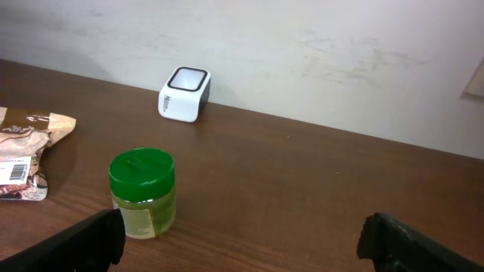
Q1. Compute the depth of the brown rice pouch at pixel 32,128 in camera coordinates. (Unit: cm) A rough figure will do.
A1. 42 cm

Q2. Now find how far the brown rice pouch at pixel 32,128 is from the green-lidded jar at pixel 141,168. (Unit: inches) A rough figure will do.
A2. 12 in

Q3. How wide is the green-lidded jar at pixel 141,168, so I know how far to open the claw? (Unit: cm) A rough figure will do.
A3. 6 cm

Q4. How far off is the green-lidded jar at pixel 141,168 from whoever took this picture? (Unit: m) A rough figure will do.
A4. 0.26 m

